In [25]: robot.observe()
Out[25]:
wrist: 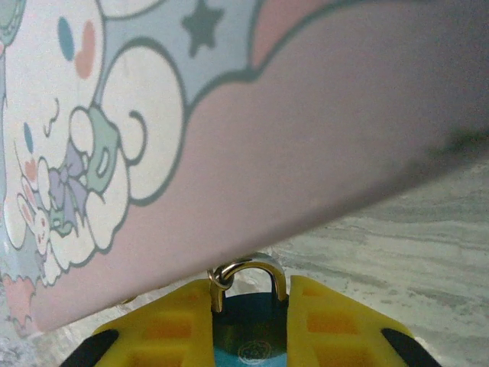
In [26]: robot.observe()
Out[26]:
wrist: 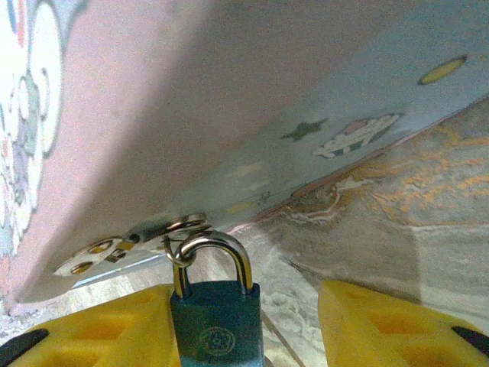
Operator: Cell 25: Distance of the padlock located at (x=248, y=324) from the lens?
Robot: 3.1 inches
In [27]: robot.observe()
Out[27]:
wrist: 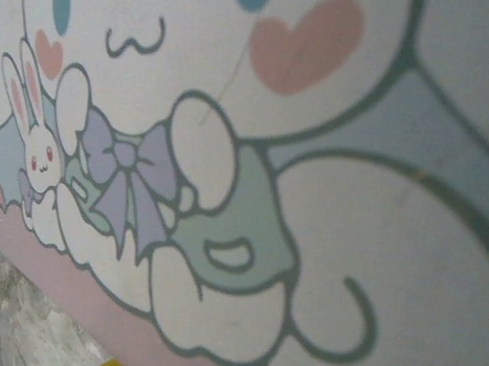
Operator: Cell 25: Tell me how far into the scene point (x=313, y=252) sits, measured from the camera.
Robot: 4.3 inches
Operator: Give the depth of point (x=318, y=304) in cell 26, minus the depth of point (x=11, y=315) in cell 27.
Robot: -13.1 inches
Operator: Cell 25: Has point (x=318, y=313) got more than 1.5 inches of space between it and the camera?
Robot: yes
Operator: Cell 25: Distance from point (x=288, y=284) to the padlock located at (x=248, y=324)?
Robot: 1.6 inches
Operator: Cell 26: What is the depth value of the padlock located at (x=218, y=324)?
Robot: 3.2 inches
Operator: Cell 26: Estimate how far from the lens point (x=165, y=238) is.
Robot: 3.1 inches
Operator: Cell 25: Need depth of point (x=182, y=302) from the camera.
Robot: 3.0 inches
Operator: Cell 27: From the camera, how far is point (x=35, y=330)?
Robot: 14.3 inches
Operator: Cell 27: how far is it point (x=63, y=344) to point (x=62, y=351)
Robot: 0.4 inches
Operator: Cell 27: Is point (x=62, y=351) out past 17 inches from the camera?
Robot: no
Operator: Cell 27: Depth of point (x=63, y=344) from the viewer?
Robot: 12.2 inches
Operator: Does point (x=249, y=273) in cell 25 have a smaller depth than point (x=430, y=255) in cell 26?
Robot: no
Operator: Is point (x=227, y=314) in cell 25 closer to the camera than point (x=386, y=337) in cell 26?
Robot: no
